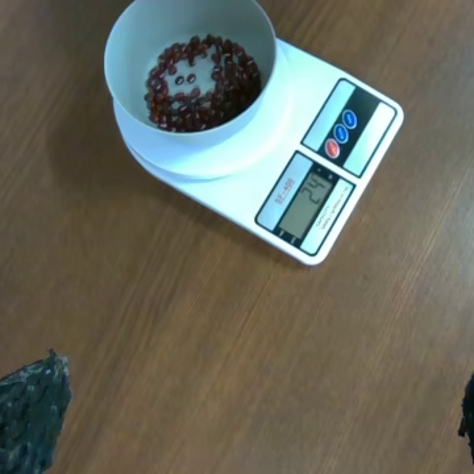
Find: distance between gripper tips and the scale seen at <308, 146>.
Around 27.2 centimeters
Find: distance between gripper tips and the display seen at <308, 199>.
Around 25.2 centimeters
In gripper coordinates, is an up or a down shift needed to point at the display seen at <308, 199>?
Down
